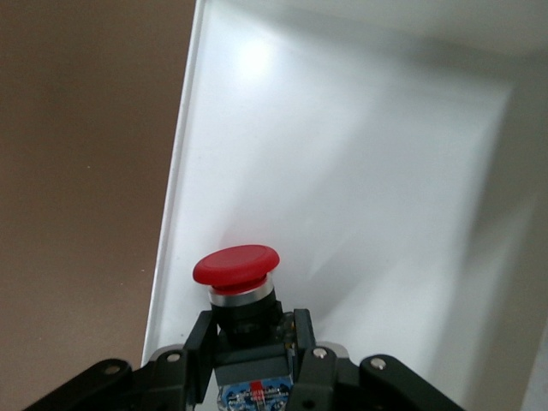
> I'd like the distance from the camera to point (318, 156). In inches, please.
I'd say 7 in.
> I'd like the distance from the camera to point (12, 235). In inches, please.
I'd say 12 in.
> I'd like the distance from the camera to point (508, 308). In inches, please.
I'd say 7 in.
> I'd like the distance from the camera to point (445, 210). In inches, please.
I'd say 7 in.
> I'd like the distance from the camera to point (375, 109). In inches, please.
I'd say 7 in.
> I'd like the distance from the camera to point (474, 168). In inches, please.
I'd say 7 in.
